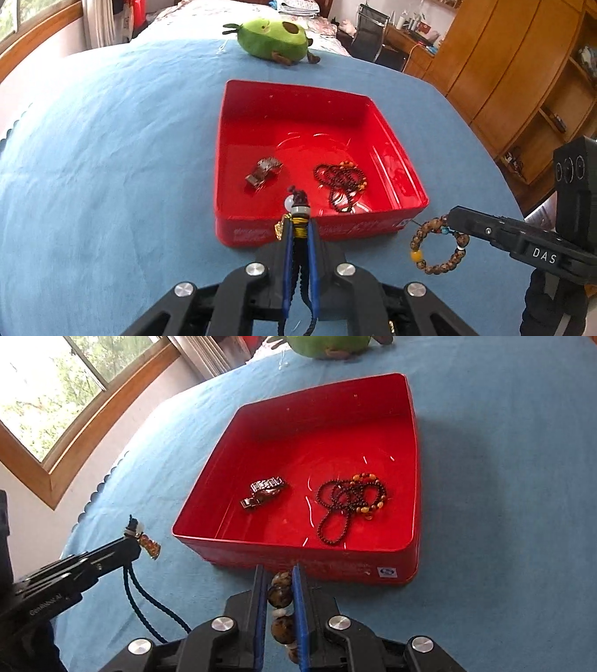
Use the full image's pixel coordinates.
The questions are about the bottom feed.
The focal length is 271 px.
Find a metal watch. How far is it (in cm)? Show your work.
Position in the image: (264, 490)
Edges: (240, 503), (282, 479)
Apparent size = √((282 − 240)² + (503 − 479)²) = 48 px
True size ≈ 6.2 cm
Distance from the camera = focal length × true size / apparent size = 271 × 6.2 / 48 = 35.0 cm
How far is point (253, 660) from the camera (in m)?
0.068
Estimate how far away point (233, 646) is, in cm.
7.3
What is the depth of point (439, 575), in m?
0.198
